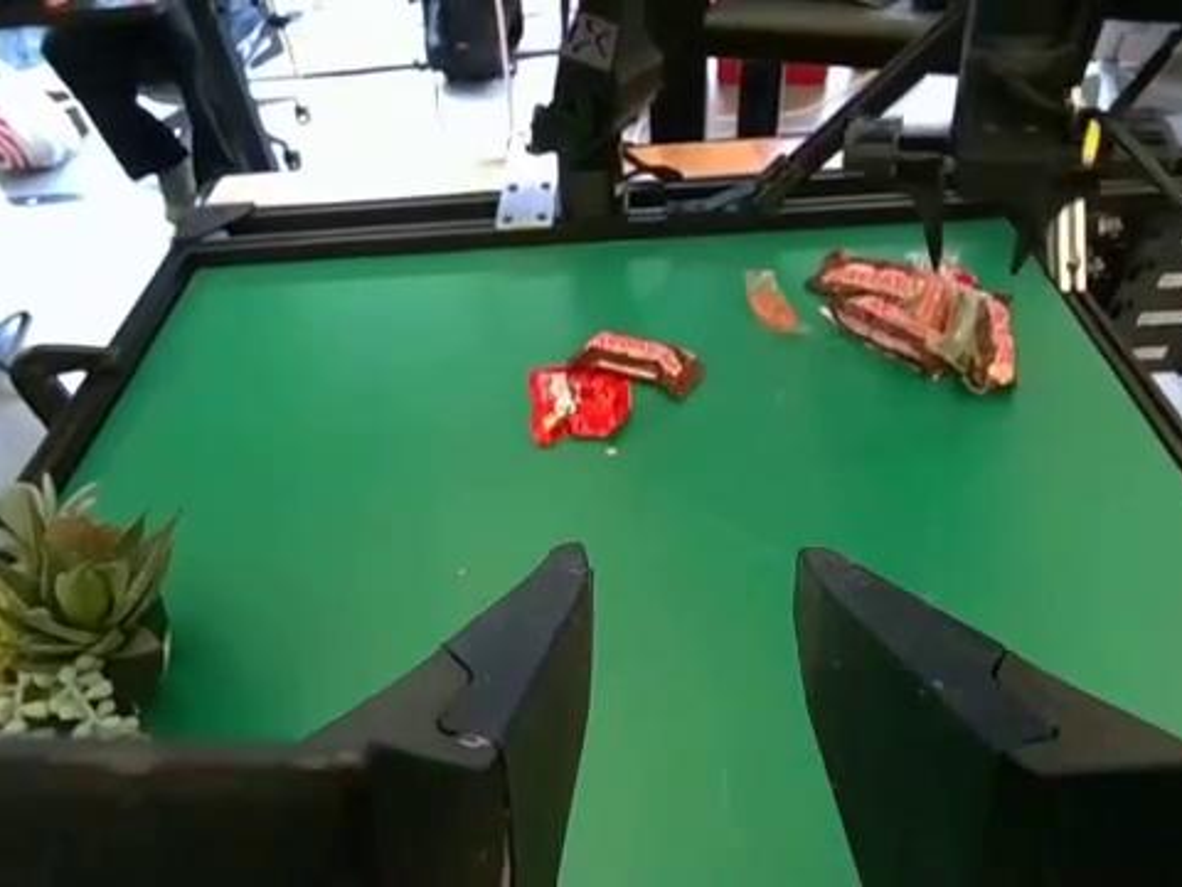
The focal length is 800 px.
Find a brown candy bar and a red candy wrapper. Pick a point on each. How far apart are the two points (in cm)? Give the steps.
Brown candy bar: pixel (651, 360), depth ≈ 55.2 cm
Red candy wrapper: pixel (579, 397), depth ≈ 54.3 cm
Gap in the image plane ≈ 5.6 cm
Depth gap = 55.2 − 54.3 = 0.9 cm
Distance = √(gap in the image plane² + depth gap²) = √(5.6² + 0.9²) = 5.7 cm
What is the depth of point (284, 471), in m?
0.525
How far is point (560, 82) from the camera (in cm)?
61.2
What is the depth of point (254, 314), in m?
0.649
